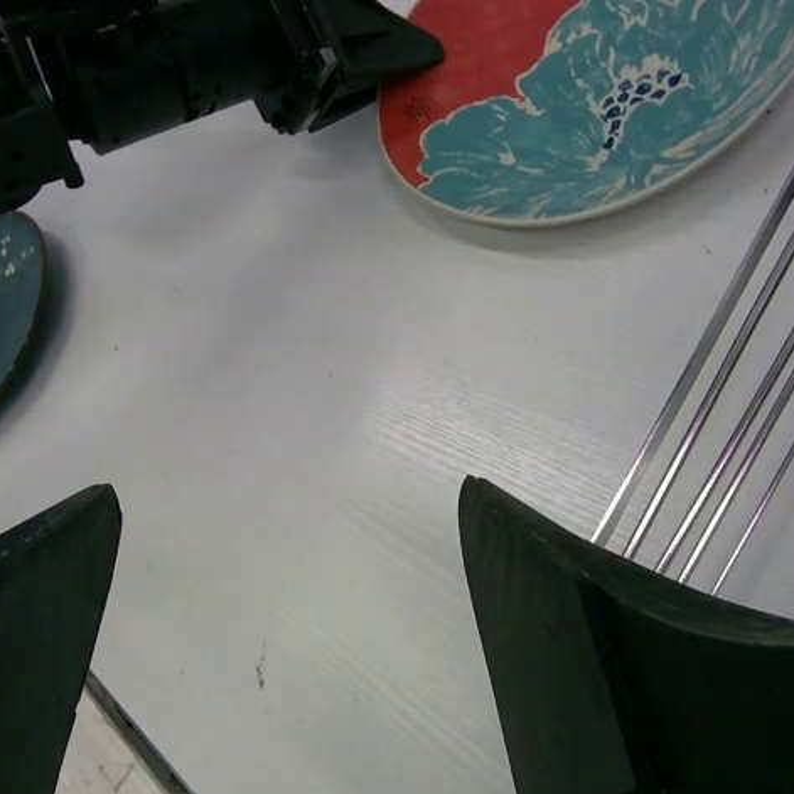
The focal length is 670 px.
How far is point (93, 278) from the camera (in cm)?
53.0
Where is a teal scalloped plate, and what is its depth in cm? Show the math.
Location: (565, 110)
Edge pixels: (380, 113), (762, 113)
Size in pixels = 762 - 380 = 382 px
True size: about 19.0 cm
Distance from the camera = focal length * true size / size in pixels = 670 * 19.0 / 382 = 33.3 cm
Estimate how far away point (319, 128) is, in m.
0.405
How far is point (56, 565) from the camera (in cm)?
11.3
